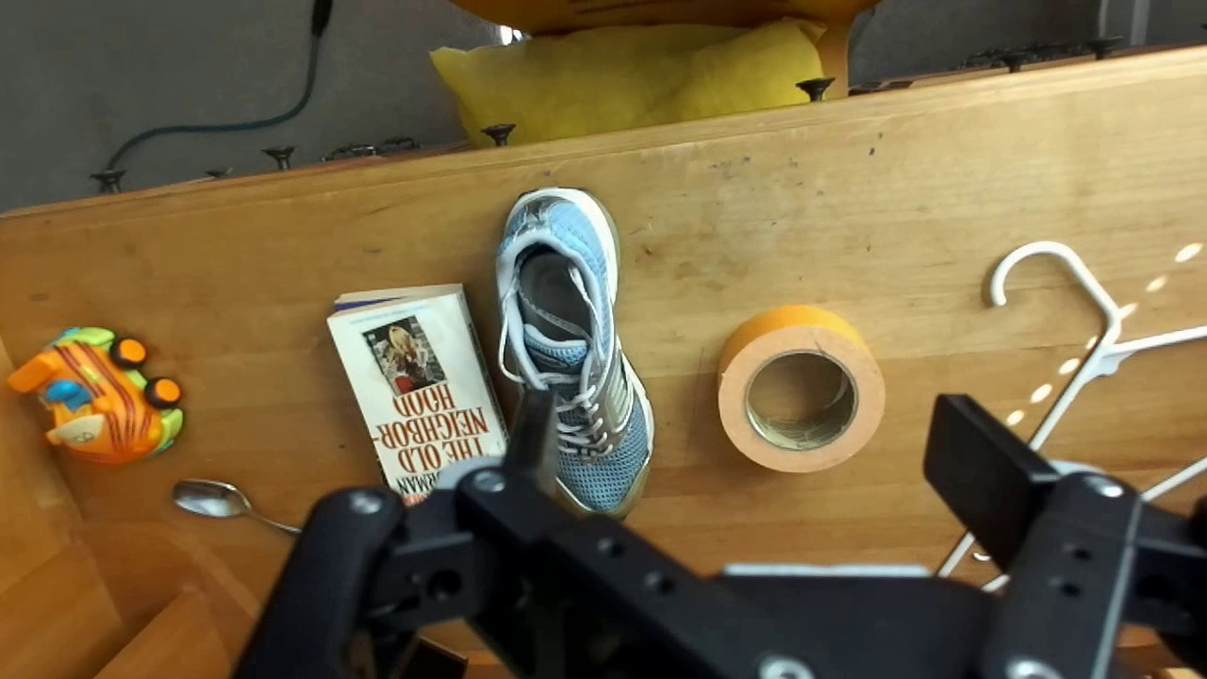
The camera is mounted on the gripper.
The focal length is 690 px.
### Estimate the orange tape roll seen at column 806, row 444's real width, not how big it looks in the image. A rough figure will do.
0.12 metres

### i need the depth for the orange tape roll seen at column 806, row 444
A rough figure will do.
0.52 metres

